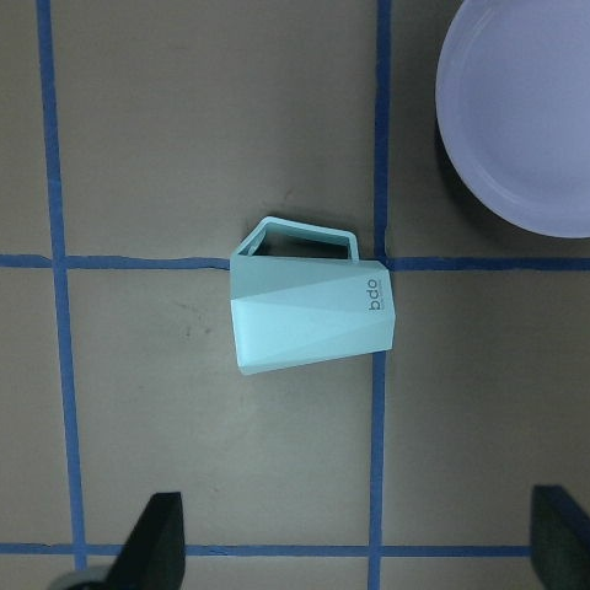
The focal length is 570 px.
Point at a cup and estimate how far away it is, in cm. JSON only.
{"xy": [306, 325], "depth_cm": 36.7}
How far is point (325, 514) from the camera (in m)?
0.466
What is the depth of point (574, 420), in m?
0.454
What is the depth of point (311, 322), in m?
0.367
